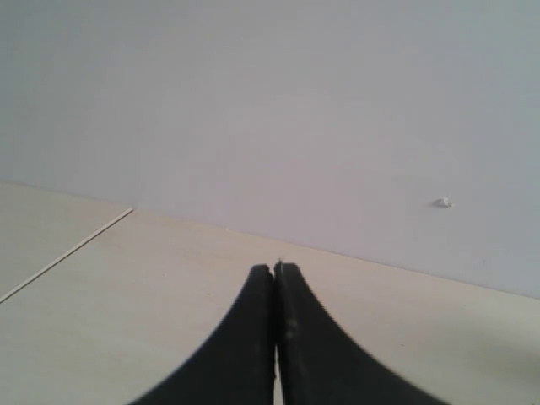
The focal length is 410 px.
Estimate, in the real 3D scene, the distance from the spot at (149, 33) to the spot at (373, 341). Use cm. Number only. 52.6
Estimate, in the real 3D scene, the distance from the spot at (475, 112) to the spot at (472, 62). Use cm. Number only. 6.7
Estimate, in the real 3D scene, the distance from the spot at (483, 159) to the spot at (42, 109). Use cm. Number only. 70.5
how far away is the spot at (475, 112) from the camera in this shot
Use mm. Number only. 567
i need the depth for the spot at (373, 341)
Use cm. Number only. 51.3
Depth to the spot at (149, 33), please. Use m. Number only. 0.618
